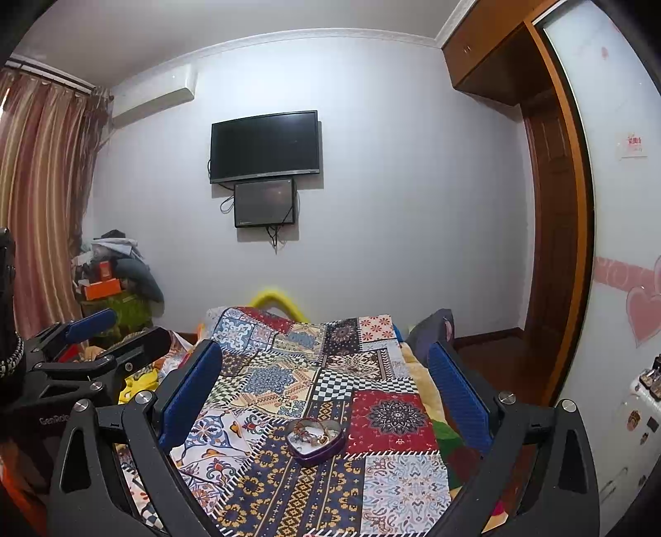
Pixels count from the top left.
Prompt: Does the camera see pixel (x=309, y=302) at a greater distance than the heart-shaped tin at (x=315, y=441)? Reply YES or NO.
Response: YES

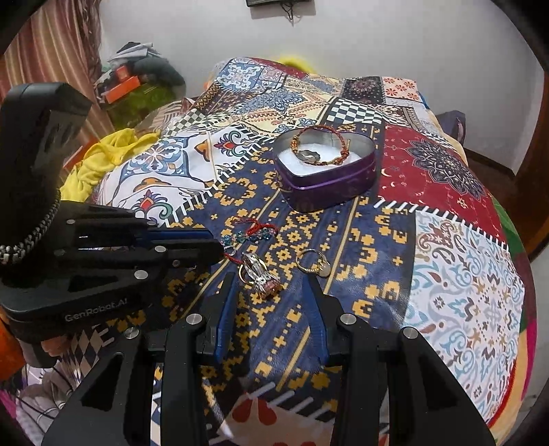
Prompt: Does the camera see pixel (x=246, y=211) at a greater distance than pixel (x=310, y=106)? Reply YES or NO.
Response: NO

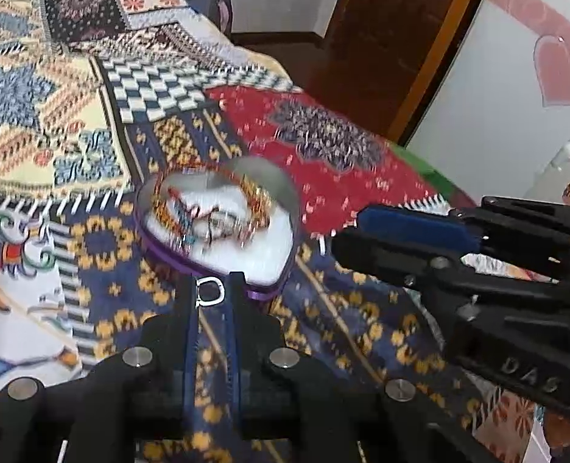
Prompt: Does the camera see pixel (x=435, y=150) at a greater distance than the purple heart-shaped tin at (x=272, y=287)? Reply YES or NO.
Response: YES

